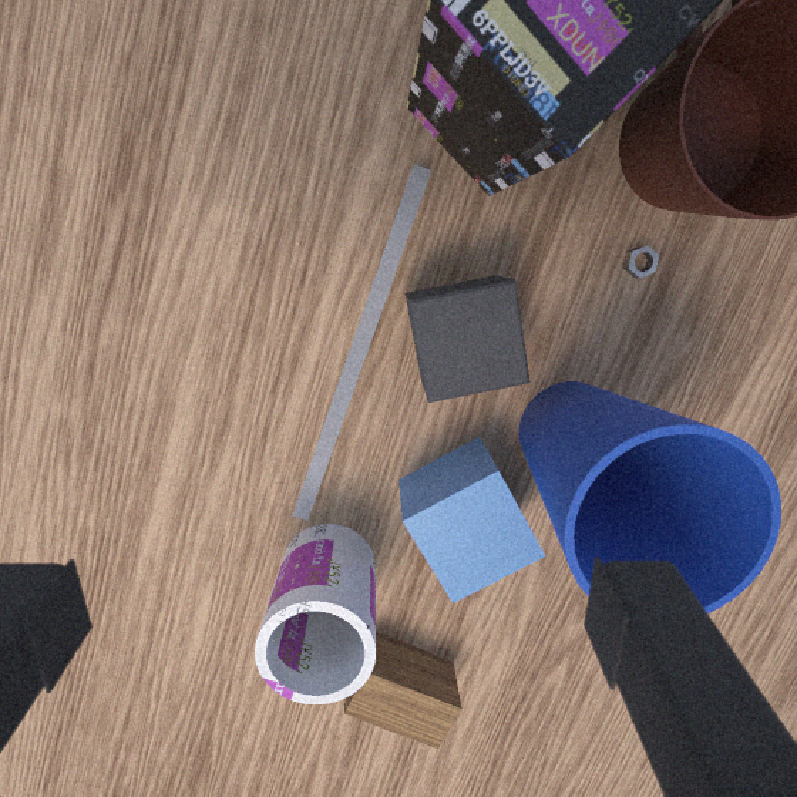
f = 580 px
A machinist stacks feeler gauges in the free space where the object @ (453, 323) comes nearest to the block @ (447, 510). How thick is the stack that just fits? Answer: 34 millimetres
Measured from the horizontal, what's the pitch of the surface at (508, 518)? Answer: 0°
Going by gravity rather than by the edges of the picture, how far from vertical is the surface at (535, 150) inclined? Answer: 0°
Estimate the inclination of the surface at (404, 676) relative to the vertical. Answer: 0°
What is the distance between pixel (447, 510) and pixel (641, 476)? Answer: 89 millimetres
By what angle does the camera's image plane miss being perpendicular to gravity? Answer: 15°
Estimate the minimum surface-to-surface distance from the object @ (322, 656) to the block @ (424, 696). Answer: 18 millimetres
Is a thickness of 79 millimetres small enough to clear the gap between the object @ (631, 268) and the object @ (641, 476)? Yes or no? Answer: No
